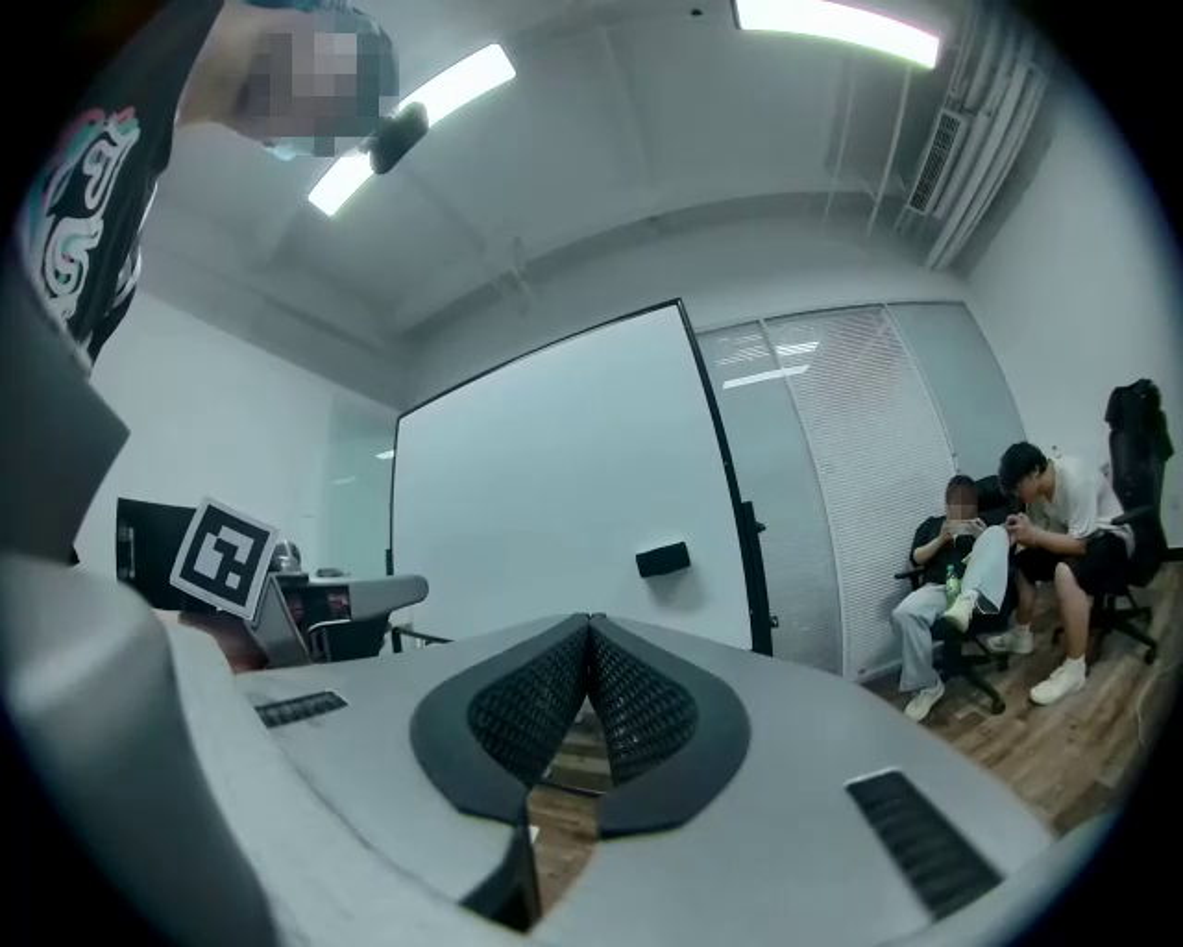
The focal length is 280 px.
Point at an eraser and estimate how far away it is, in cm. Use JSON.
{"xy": [664, 557], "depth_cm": 54.9}
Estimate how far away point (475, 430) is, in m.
0.869
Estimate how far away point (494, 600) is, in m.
0.719
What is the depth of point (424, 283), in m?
2.055
